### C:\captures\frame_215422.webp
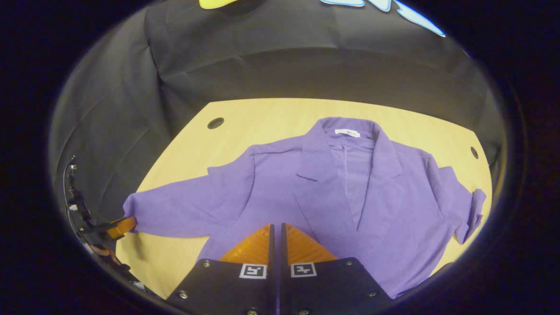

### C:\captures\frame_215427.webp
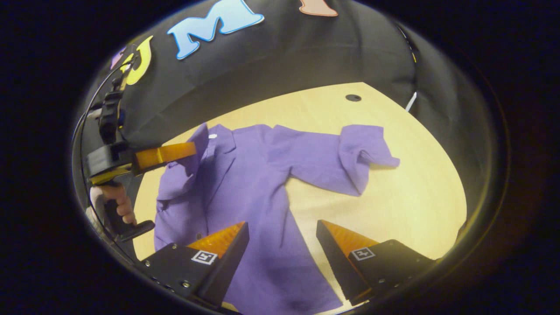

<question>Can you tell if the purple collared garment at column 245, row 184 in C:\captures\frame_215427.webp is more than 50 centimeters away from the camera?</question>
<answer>no</answer>
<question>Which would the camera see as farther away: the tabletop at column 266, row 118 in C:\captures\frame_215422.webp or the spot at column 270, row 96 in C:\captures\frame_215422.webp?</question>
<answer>the spot at column 270, row 96 in C:\captures\frame_215422.webp</answer>
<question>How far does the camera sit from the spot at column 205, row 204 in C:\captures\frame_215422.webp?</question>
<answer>approximately 25 centimeters</answer>
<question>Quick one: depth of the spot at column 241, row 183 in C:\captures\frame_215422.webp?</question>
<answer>approximately 26 centimeters</answer>
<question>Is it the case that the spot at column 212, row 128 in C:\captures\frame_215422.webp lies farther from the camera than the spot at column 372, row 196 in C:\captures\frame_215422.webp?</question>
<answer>yes</answer>
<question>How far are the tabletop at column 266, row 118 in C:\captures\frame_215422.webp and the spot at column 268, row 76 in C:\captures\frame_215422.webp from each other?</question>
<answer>approximately 17 centimeters</answer>
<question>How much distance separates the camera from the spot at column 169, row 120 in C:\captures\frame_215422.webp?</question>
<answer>approximately 79 centimeters</answer>
